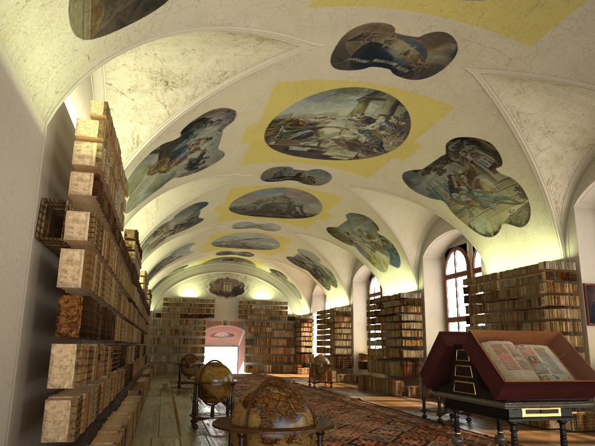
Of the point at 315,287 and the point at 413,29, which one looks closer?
the point at 413,29

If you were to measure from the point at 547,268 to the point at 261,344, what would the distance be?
25.1 metres

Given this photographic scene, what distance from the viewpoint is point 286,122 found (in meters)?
13.2

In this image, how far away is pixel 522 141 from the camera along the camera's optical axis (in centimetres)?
1197

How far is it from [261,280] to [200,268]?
172 inches

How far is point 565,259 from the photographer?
12.9 metres

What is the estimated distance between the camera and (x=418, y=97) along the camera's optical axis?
38.9 feet

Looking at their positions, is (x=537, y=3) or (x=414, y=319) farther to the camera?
(x=414, y=319)

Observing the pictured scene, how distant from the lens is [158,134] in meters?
10.4

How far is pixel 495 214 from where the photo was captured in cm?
1462

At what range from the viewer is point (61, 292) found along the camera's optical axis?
778 centimetres

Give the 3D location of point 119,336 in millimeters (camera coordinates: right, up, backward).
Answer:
(-3704, -2148, -10715)

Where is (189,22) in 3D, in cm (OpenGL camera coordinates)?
(-155, 301, -735)

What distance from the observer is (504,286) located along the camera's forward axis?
45.5ft

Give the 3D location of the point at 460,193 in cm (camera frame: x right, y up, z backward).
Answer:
(477, 118, -1509)

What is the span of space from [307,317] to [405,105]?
24.0 metres

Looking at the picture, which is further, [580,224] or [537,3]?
[580,224]

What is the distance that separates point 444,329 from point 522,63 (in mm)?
12240

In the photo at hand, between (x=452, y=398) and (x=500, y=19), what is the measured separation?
656 cm

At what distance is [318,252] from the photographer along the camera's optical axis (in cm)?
2693

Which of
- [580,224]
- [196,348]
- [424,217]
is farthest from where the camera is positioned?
[196,348]

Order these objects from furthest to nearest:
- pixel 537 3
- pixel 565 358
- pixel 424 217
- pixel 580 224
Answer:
1. pixel 424 217
2. pixel 580 224
3. pixel 537 3
4. pixel 565 358

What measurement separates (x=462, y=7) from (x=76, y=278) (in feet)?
24.7
